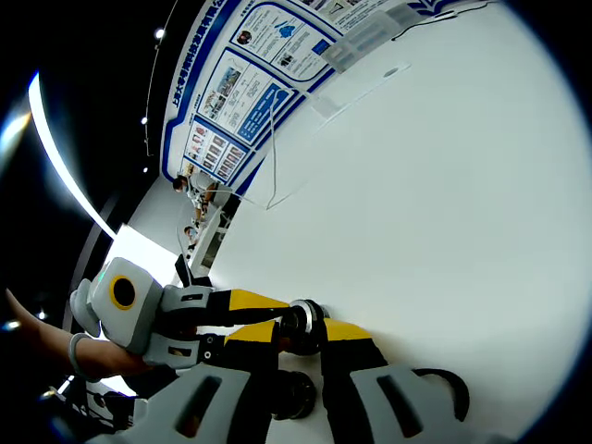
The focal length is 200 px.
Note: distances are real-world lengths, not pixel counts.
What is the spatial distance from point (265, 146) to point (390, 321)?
287.4 cm

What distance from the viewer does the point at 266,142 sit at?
2.566 metres

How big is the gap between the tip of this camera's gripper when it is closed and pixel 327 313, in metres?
0.020

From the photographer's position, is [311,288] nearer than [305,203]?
Yes

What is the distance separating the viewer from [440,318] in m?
0.071

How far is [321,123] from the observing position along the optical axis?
0.433m

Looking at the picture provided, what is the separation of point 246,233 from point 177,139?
3.526 metres

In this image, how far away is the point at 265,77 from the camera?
1.683m

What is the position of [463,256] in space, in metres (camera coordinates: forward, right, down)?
(0.076, 0.086, 0.015)

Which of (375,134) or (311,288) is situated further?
(375,134)

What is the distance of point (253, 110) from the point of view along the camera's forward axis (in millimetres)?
2123

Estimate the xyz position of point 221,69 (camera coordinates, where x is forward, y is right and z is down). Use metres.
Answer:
(1.617, -0.928, -1.893)

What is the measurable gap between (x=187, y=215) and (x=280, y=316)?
4.775 m

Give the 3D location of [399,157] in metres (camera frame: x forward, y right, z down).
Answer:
(0.156, 0.092, -0.066)

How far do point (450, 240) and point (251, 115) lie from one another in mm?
2675

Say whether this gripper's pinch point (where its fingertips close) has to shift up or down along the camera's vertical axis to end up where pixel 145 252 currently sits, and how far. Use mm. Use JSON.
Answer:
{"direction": "down", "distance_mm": 470}

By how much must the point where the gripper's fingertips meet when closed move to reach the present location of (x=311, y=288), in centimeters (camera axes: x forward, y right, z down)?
(4.1, 0.6, -1.0)

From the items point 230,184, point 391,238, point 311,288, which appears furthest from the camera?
point 230,184

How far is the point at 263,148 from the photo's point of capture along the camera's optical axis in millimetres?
2667

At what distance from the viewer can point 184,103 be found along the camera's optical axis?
209.8 cm

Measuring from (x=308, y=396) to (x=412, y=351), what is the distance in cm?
7.2

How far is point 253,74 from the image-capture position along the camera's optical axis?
166.2cm

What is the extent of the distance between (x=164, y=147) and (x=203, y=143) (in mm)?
1140

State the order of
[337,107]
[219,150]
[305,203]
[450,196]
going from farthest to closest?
[219,150]
[337,107]
[305,203]
[450,196]

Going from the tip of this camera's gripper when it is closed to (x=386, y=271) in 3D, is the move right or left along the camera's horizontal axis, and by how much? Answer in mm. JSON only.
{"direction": "right", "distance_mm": 51}

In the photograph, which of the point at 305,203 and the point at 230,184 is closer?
the point at 305,203

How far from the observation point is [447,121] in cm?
11.9
